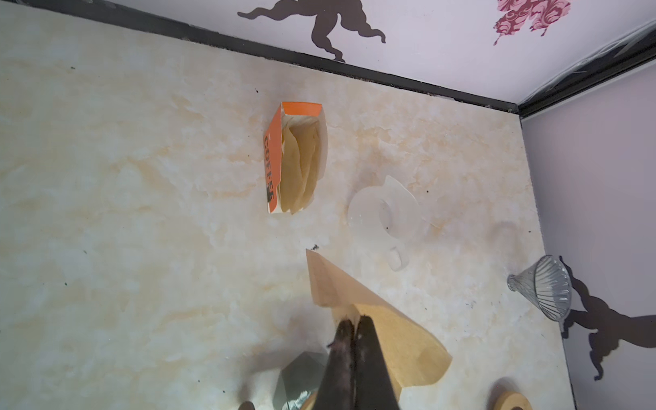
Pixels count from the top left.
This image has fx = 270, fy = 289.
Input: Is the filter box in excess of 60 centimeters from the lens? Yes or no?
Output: No.
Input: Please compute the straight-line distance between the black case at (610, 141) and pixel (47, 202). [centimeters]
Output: I can't tell, because I don't see any black case.
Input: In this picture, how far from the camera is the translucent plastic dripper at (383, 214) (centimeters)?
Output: 47.2 centimeters.
